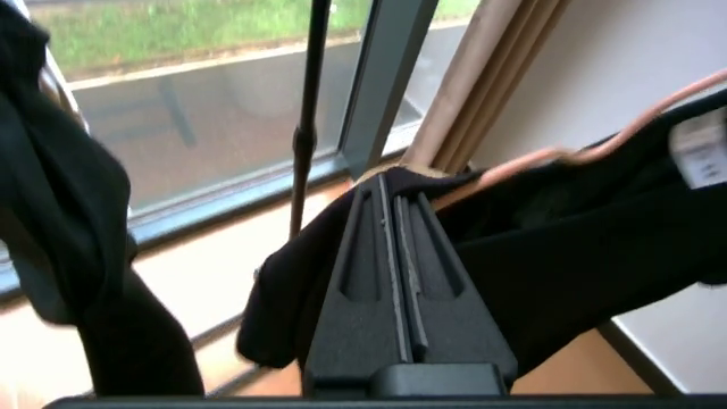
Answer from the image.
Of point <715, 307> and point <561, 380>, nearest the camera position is point <715, 307>.
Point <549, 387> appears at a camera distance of 4.0 feet.
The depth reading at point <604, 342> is 4.4 feet.
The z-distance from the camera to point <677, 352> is 3.7 feet.
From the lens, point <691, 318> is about 3.5 feet away.
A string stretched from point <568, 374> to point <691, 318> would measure 1.3 feet.
